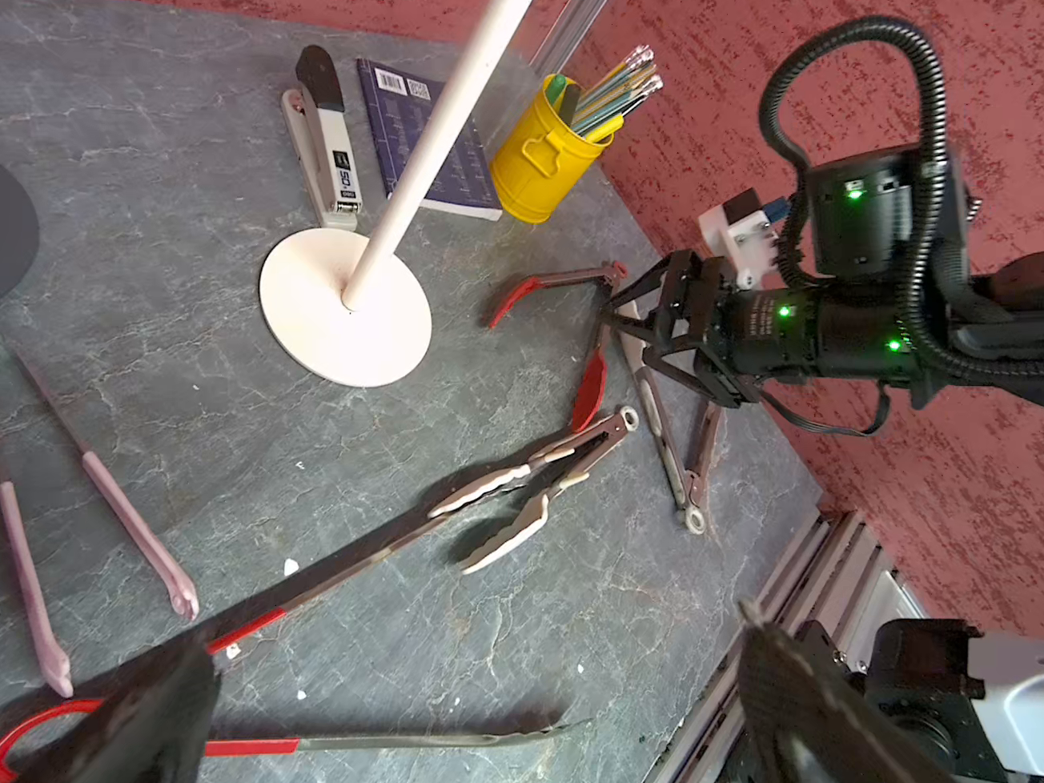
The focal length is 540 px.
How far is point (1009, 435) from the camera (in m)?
0.563
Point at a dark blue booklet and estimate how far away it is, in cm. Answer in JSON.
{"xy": [400, 94], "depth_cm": 59.5}
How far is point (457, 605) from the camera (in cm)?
36.3
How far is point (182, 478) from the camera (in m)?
0.315
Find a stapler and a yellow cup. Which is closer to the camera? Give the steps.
Stapler: pixel (315, 104), depth ≈ 45.5 cm
Yellow cup: pixel (544, 158), depth ≈ 55.4 cm
Depths: 45.5 < 55.4
Closer to the camera: stapler
